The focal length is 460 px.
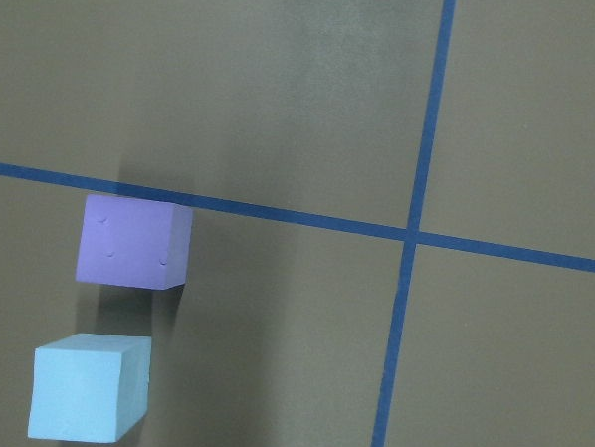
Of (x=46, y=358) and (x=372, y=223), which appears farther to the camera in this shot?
(x=372, y=223)

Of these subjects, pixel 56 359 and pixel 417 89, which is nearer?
pixel 56 359

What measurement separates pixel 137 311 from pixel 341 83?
0.251 m

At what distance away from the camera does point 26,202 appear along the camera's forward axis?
375 millimetres

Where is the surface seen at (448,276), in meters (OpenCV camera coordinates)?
(0.122, 0.043, 0.373)

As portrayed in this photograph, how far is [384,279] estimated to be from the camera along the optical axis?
373 mm

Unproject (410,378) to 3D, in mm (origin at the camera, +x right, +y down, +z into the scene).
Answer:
(90, 124, 370)

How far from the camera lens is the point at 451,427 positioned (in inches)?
14.49

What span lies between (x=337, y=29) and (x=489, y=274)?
23.7 centimetres

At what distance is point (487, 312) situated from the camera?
1.221 feet

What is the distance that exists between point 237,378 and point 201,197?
14.9 cm

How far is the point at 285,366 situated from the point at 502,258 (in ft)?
0.646

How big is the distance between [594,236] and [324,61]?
0.264m

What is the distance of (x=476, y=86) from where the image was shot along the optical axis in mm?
381

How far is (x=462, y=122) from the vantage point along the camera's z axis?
0.379m

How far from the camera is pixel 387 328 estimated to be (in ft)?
1.218

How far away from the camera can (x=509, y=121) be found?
0.379 m

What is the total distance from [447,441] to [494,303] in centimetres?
11.6

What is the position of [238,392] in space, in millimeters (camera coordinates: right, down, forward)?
(-47, 135, 369)

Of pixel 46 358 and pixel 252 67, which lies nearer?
pixel 46 358

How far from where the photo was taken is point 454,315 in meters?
0.372
